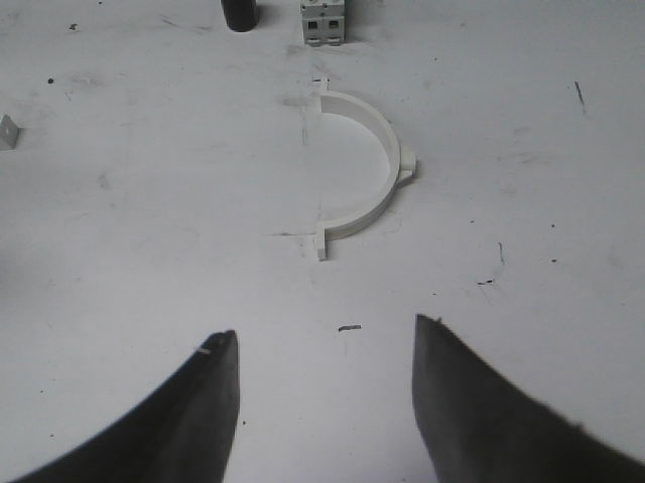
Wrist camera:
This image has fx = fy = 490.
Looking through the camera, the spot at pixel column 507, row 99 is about 40.3 centimetres away.
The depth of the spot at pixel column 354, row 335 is 32.6 centimetres.
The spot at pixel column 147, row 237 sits 36.4 centimetres from the camera.
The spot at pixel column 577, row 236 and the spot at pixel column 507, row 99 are 12.6 centimetres apart.
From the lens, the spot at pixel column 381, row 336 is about 32.5 centimetres away.
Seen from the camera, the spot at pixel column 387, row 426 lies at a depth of 30.2 centimetres.
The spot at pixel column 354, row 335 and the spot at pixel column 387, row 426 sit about 5.8 centimetres from each other.
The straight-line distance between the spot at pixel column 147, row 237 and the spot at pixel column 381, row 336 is 18.2 centimetres.
